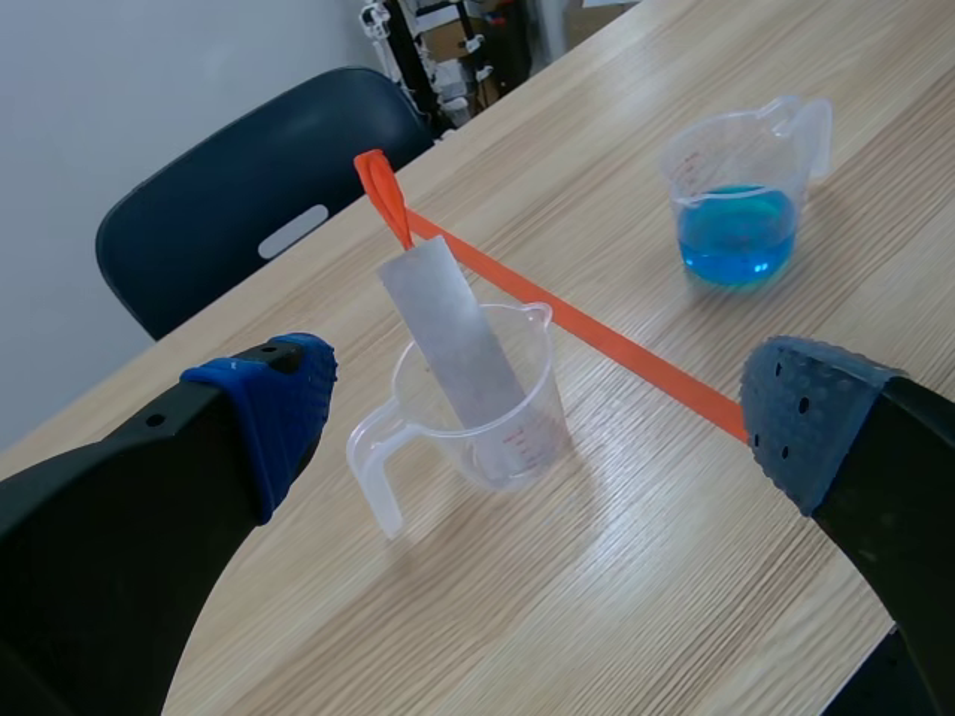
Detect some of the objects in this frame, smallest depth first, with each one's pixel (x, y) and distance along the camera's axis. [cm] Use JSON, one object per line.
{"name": "clear plastic measuring cup", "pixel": [509, 452], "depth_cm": 31.5}
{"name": "orange ribbon", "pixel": [379, 182], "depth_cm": 32.9}
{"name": "blue liquid", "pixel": [722, 240], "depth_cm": 38.2}
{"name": "clear plastic measuring cup", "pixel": [739, 181], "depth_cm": 42.6}
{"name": "dark blue chair", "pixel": [194, 228], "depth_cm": 71.9}
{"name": "cardboard box", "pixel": [440, 30], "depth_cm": 204.7}

